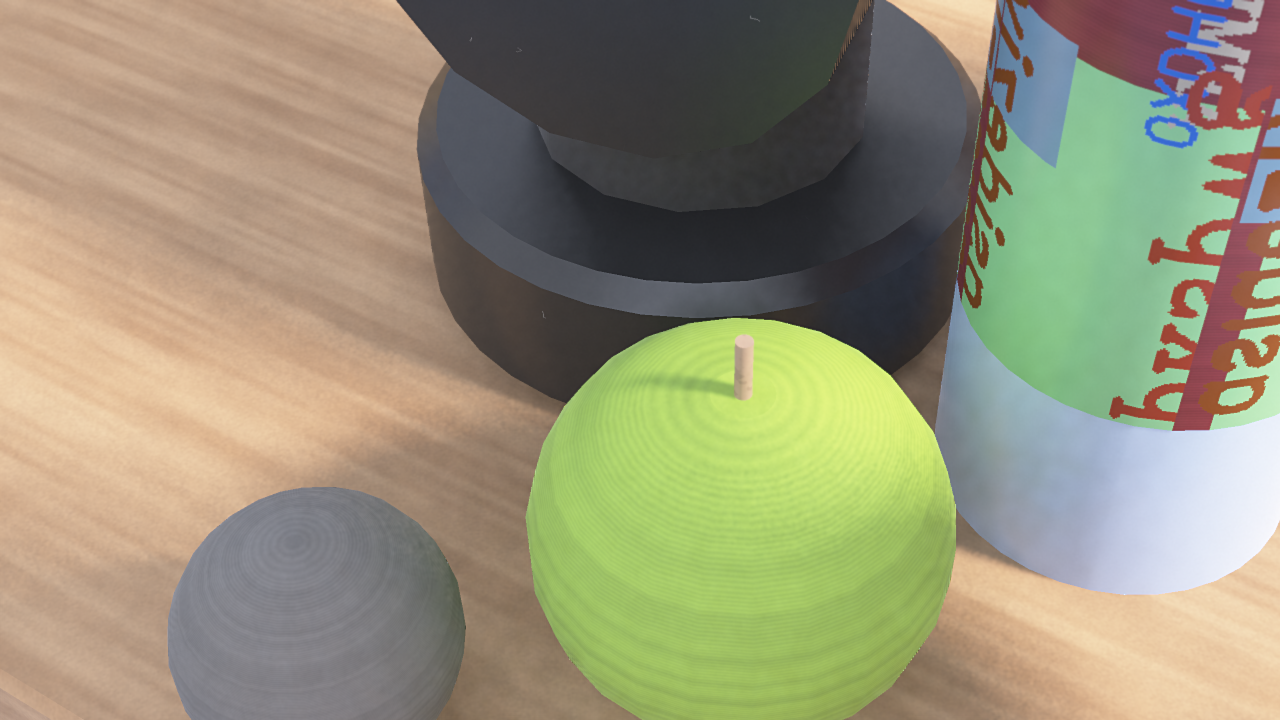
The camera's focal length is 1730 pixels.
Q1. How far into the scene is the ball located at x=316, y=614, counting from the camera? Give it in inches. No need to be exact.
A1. Around 9 inches

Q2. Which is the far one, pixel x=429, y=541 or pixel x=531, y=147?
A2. Pixel x=531, y=147

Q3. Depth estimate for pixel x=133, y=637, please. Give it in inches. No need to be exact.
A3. Around 11 inches

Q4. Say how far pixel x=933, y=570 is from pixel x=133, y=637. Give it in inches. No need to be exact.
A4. Around 5 inches

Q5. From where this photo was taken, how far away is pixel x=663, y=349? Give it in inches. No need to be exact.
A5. Around 10 inches

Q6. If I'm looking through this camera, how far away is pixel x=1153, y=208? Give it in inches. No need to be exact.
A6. Around 9 inches

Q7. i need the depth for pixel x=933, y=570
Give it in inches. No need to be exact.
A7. Around 9 inches

